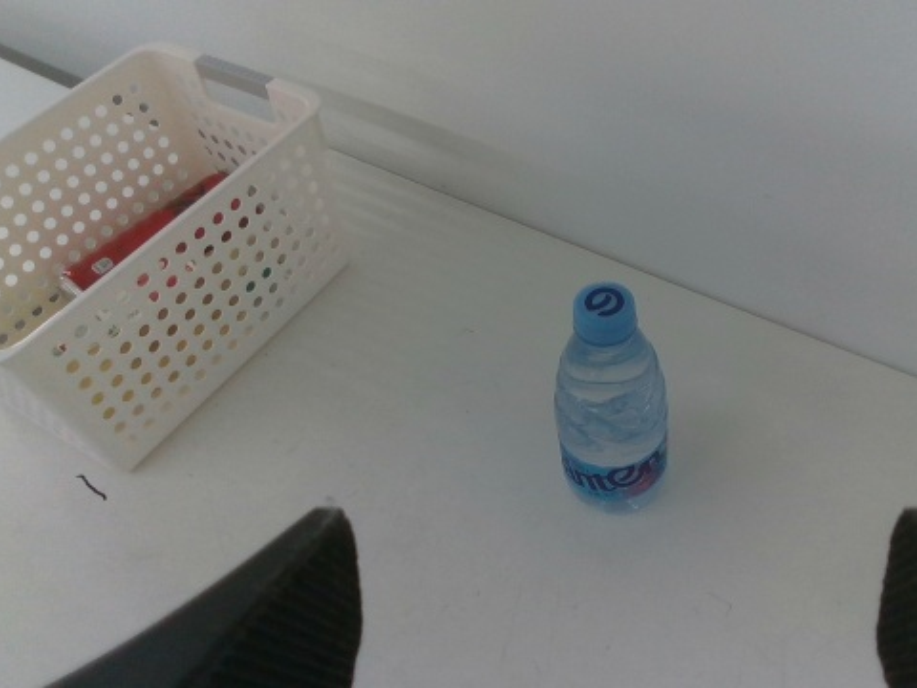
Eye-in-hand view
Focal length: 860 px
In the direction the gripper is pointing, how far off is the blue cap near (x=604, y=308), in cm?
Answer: 31.1cm
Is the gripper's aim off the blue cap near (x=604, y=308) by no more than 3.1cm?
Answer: No
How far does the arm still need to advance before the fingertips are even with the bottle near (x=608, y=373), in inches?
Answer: 12.6in
